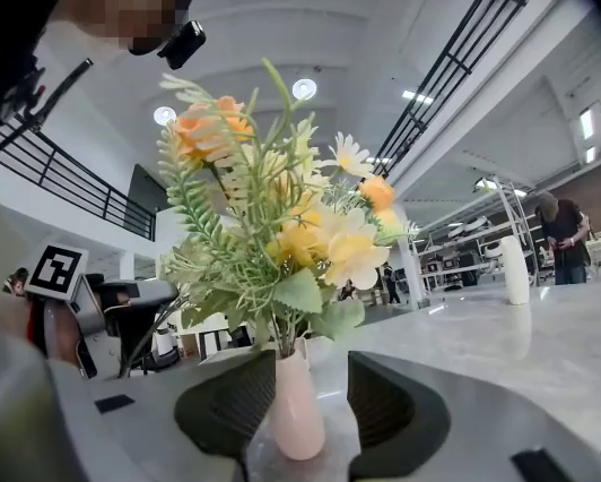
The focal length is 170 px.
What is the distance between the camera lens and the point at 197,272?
24.7 cm

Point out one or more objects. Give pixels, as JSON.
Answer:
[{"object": "pink vase", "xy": [295, 418]}, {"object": "marble table", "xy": [536, 355]}]

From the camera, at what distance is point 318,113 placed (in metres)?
4.73

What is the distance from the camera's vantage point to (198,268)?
249mm

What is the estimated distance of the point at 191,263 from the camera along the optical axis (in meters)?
0.25
